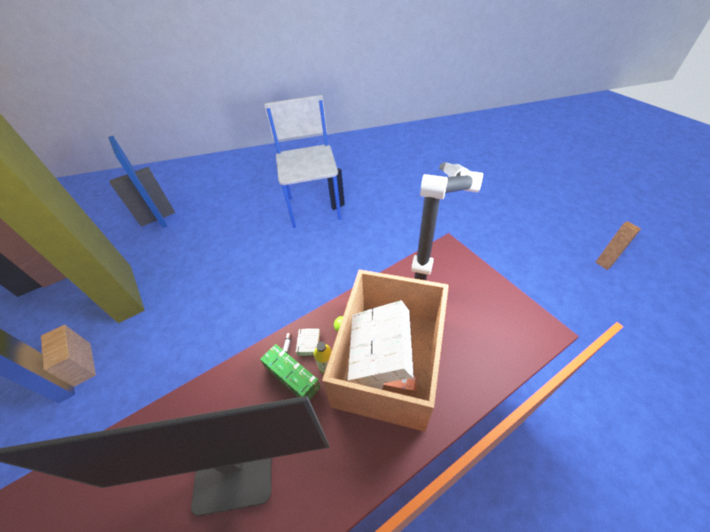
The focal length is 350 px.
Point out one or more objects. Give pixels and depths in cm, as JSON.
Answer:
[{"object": "box", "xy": [381, 346], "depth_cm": 98.6}, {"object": "bottle", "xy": [322, 355], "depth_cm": 110.3}, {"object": "monitor", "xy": [185, 452], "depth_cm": 77.0}]

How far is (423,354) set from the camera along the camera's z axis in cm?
121.0

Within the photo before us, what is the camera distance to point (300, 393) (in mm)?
1080

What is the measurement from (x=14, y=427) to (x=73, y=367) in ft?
1.439

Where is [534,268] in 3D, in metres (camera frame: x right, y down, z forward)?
(1.271, 0.016, 2.457)

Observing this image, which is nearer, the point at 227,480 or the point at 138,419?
the point at 227,480

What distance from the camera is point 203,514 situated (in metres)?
0.942

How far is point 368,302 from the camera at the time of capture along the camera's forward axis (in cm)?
130.7

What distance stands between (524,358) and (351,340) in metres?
0.608

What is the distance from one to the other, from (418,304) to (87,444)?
95.1cm

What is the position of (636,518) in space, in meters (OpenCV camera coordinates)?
(1.244, 1.115, 1.534)

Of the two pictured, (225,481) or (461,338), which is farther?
(461,338)

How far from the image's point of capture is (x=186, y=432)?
26.58 inches

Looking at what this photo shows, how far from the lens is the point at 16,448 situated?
618 mm

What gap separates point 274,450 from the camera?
86.4cm

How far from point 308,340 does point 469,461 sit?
626 millimetres

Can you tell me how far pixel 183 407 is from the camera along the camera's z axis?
1140mm

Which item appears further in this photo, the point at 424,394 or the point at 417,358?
the point at 417,358
